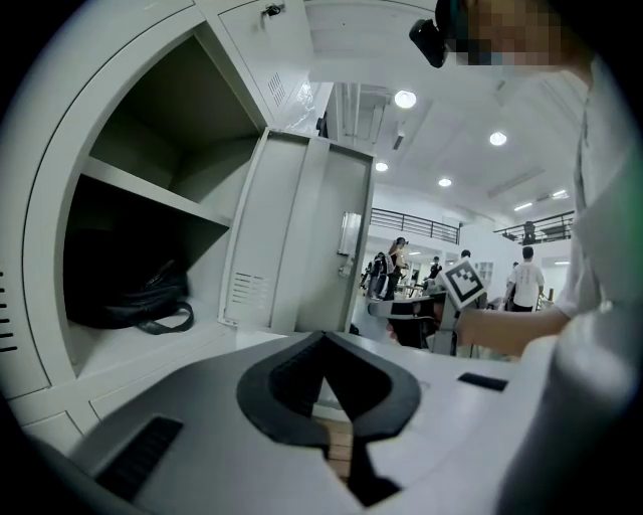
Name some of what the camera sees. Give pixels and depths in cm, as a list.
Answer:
- door (301, 236): 24.6 cm

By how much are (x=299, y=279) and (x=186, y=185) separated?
452 millimetres

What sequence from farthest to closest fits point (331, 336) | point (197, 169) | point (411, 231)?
point (411, 231), point (197, 169), point (331, 336)

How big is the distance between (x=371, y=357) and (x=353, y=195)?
25.6cm

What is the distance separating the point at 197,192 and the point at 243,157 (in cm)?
16.1

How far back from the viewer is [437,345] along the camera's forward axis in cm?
17.6

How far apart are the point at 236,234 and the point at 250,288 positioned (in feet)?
0.326

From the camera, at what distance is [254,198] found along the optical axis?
0.262 m

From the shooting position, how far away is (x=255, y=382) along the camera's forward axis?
0.148 ft

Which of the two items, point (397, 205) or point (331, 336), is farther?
point (397, 205)

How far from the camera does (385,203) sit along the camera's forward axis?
5.451 metres

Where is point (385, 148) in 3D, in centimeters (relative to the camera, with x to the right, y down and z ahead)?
(199.6, -342.3, 396.1)

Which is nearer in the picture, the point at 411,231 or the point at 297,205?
the point at 297,205

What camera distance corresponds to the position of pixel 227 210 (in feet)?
0.997

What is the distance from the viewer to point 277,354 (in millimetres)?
66

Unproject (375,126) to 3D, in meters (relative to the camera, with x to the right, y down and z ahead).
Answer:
(1.536, -3.760, 3.417)

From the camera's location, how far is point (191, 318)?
0.664 feet

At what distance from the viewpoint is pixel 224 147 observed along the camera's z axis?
32.2 cm
